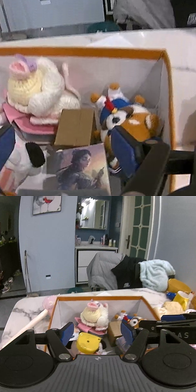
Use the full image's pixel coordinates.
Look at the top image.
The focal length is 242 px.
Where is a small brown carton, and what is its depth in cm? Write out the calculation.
Pixel: (76, 126)
Opposite edges: (57, 129), (96, 126)
Span in pixels = √((96 − 57)² + (129 − 126)²) = 39 px
True span ≈ 4.9 cm
Distance from the camera = focal length × true span / span in pixels = 242 × 4.9 / 39 = 30.4 cm
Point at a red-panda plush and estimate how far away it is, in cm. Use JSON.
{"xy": [135, 118], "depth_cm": 26.1}
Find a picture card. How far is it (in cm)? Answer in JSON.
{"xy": [77, 167], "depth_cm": 24.6}
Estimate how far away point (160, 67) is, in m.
0.31
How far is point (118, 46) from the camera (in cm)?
51.6
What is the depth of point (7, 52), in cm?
36.4
